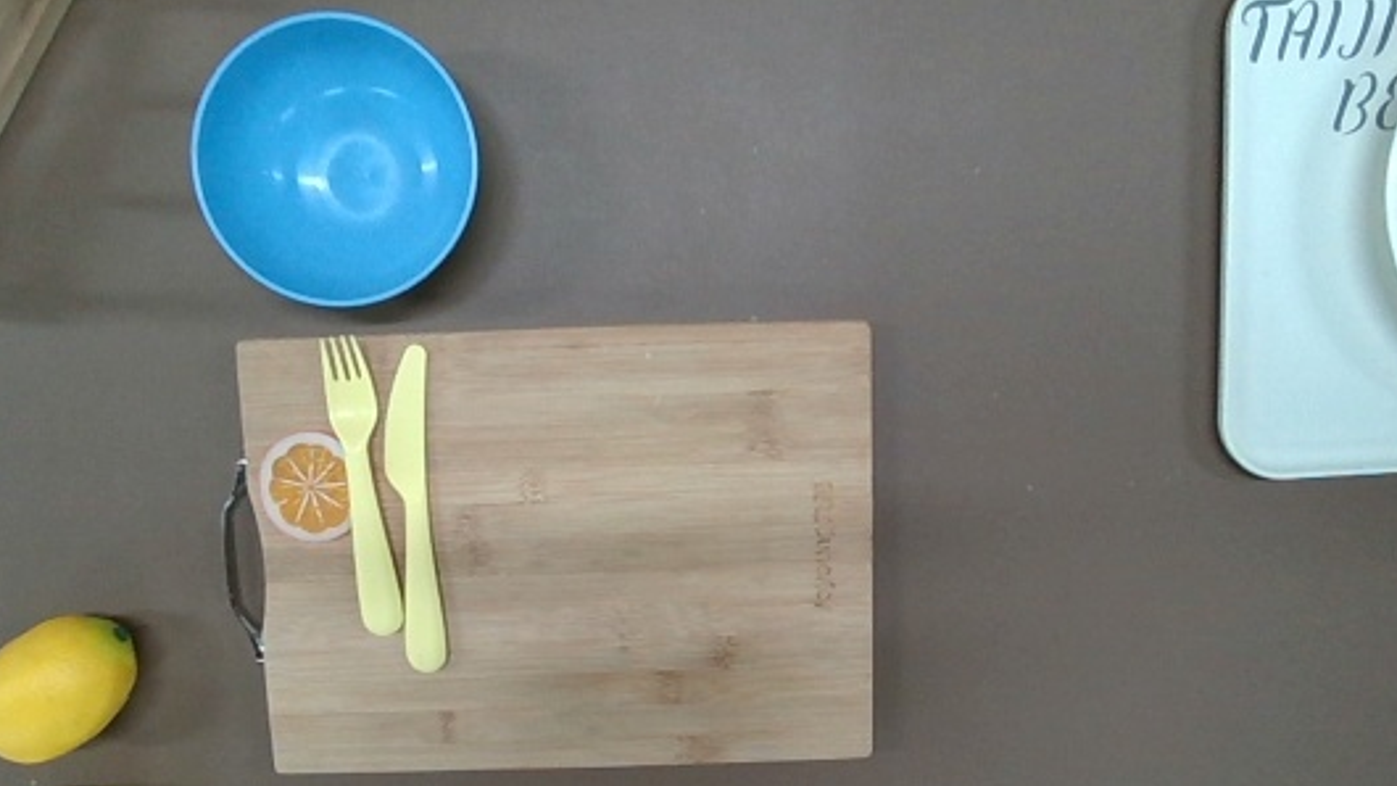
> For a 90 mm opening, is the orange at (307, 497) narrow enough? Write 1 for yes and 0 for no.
1
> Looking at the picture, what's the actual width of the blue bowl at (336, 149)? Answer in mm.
134 mm
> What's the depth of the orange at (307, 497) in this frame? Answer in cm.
53.7 cm
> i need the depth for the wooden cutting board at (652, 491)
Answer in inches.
21.3 in
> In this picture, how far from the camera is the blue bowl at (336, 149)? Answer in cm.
51.6 cm
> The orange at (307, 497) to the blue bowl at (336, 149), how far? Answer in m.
0.180 m
